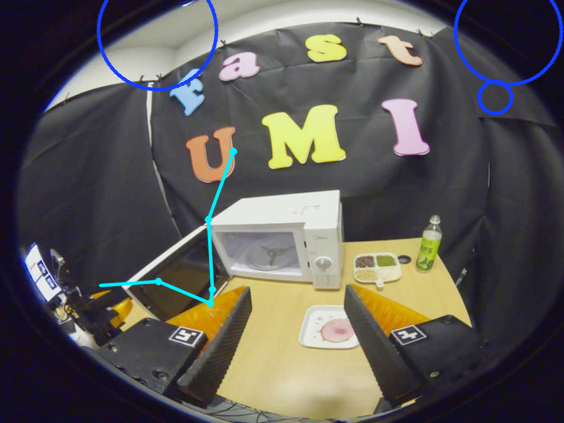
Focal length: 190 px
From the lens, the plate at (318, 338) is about 34 cm away.
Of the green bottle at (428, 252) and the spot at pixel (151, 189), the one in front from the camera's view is the green bottle at (428, 252).
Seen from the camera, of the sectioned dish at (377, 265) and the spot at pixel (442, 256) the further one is the spot at pixel (442, 256).
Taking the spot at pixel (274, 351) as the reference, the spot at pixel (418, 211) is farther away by 35 cm.
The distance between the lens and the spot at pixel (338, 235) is 42 cm.
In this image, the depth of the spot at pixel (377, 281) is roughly 46 cm.
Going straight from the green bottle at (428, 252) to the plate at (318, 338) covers 40 cm.
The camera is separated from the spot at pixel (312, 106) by 68 cm.
